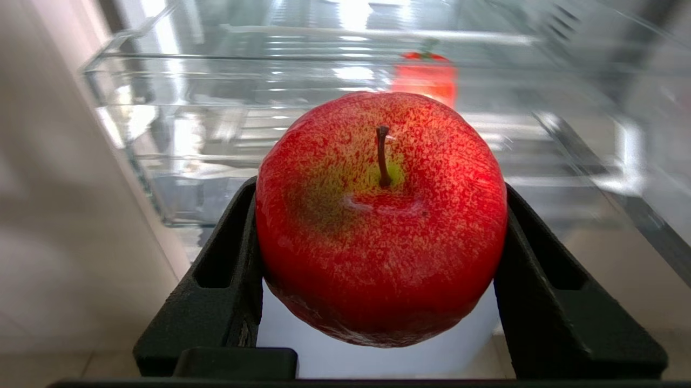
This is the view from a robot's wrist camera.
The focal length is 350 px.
Along the viewing direction, how far away is point (127,357) in millimetres?
=> 1010 millimetres
